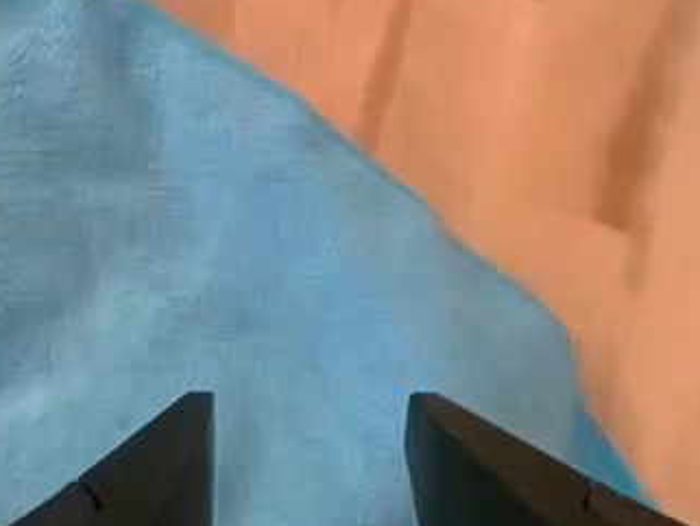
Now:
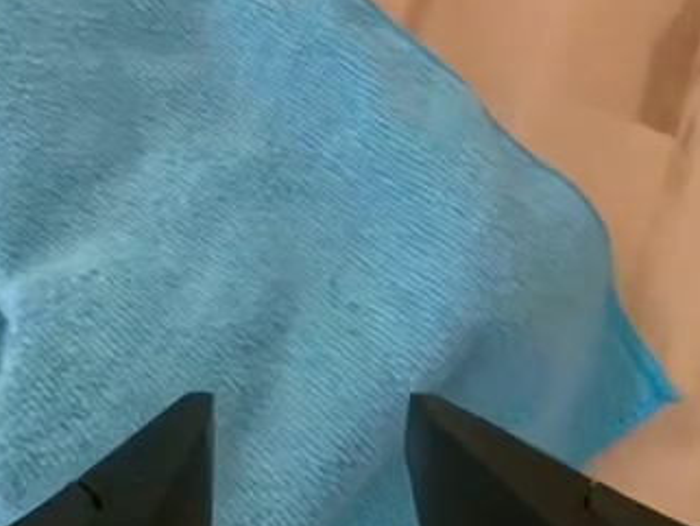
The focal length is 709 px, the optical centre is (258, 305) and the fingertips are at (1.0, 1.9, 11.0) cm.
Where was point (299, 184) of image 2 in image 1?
[259, 314]
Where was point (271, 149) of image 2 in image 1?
[229, 278]
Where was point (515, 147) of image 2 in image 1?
[473, 263]
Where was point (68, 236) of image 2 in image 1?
[21, 379]
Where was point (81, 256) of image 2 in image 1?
[35, 399]
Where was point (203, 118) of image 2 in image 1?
[160, 249]
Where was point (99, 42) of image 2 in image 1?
[47, 175]
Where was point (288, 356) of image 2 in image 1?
[253, 503]
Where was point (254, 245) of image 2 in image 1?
[214, 382]
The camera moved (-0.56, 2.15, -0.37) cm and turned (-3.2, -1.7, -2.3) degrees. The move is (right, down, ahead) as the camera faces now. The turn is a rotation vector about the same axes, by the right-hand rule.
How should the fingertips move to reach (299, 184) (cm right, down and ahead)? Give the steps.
Match in image 1: (259, 314)
Lens distortion: small
Without the rotation = (259, 314) rotated by (3.2, 1.7, 2.3) degrees = (280, 275)
Shift in y = 275 - 184 = 91 px
Pixels from centre = 275 - 305 = -30 px
Depth = (focal length * move down - pixels from centre * move ahead) / shift = (709 * 2.15 - (-30) * (-0.37)) / 91 = (1524.35 - 11.1) / 91 = 1513.25 / 91 = 16.6 cm
Right of the camera = (x - centre x) * depth / focal length = (299 - 258) * 16.6 / 709 = 1.0 cm
Down from the camera = (y - centre y) * depth / focal length = (184 - 305) * 16.6 / 709 = -2.8 cm
From the fingertips = (right, down, depth) - fingertips = (1.0, -2.8, 16.6) - (1.0, 1.9, 11.0) = (0.0, -4.7, 5.6) cm
Would closing now pinch that exact spot? no
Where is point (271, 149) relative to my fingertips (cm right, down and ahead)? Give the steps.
Match in image 1: (229, 278)
Lens distortion: small
Without the rotation = (229, 278) rotated by (3.2, 1.7, 2.3) degrees = (252, 238)
Shift in y = 238 - 149 = 89 px
Pixels from centre = 238 - 305 = -67 px
Depth = (focal length * move down - pixels from centre * move ahead) / shift = (709 * 2.15 - (-67) * (-0.37)) / 89 = (1524.35 - 24.79) / 89 = 1499.56 / 89 = 16.8 cm
Right of the camera = (x - centre x) * depth / focal length = (271 - 258) * 16.8 / 709 = 0.3 cm
Down from the camera = (y - centre y) * depth / focal length = (149 - 305) * 16.8 / 709 = -3.7 cm
From the fingertips = (right, down, depth) - fingertips = (0.3, -3.7, 16.8) - (1.0, 1.9, 11.0) = (-0.7, -5.6, 5.8) cm
Would closing now pinch that exact spot? no
